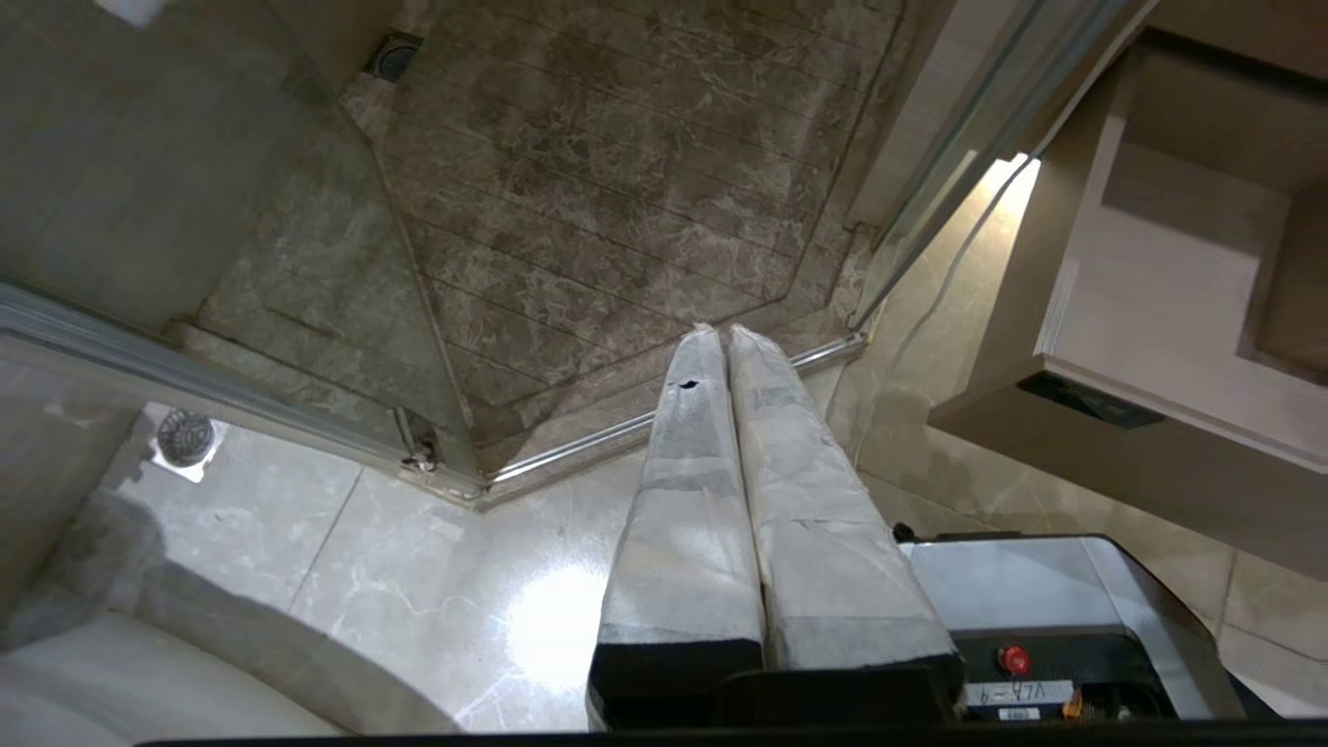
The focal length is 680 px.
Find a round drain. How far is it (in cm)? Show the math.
Location: (187, 434)
Edges: (157, 430), (210, 447)
Apparent span = sqrt((210 - 157)^2 + (447 - 430)^2) = 56 px
Physical span: about 8.2 cm
Depth = focal length * physical span / apparent span = 680 * 8.2 / 56 = 99.6 cm
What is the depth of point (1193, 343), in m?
0.715
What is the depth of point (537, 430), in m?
0.922
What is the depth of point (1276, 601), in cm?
89.5
